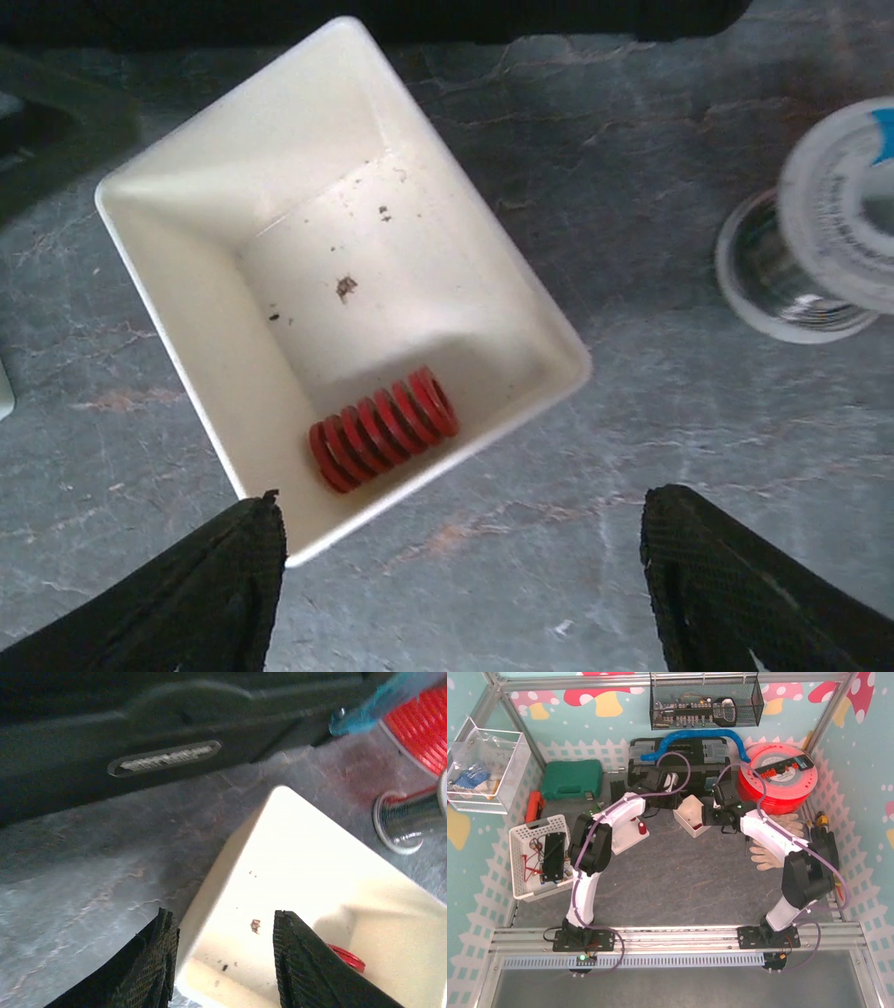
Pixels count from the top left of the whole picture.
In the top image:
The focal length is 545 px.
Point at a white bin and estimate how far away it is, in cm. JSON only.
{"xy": [173, 301], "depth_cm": 18.3}
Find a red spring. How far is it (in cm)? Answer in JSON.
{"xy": [385, 427], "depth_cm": 20.2}
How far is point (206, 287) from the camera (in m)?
0.209
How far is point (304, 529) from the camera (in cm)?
16.8
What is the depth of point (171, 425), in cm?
24.2
